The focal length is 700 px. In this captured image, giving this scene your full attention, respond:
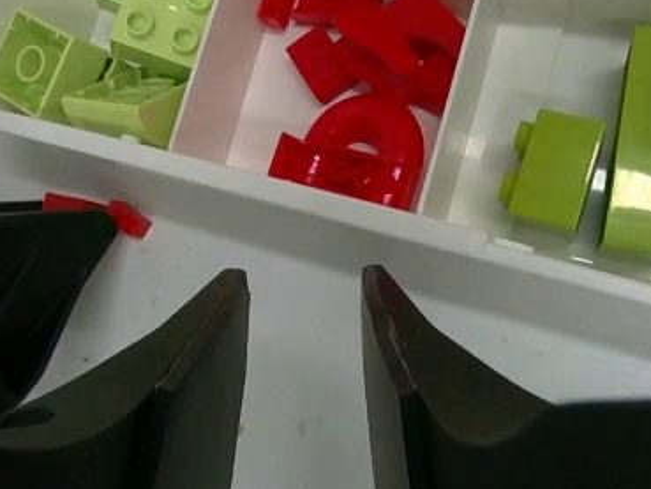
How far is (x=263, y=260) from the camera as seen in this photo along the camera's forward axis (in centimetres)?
25.8

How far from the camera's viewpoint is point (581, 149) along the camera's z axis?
0.19 metres

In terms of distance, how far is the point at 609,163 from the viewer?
0.22m

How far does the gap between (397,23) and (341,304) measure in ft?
0.32

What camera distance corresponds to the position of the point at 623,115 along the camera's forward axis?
0.621ft

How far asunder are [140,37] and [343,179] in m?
0.08

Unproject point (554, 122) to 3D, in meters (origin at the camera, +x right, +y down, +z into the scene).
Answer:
(0.065, -0.035, 0.196)

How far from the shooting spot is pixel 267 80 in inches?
10.23

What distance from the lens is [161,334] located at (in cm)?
10.6

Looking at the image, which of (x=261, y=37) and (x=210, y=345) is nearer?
(x=210, y=345)

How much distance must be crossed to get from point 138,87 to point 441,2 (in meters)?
0.11

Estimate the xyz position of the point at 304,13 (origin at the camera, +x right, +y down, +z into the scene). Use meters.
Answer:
(-0.008, -0.084, 0.248)

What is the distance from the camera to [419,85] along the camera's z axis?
225 millimetres

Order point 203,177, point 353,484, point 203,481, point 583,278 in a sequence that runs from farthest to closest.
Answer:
point 353,484 > point 203,177 > point 583,278 > point 203,481

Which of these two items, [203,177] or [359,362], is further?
[359,362]

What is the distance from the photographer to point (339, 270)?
0.25m

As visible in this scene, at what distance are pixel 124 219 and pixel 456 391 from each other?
0.21m

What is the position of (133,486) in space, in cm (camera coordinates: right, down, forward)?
(-1.8, 2.2, 6.7)

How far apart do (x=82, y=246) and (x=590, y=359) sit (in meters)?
0.18

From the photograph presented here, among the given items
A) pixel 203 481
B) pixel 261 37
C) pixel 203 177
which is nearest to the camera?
pixel 203 481

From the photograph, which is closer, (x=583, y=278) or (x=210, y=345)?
(x=210, y=345)

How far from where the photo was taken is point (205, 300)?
0.406ft

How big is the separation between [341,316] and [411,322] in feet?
0.45
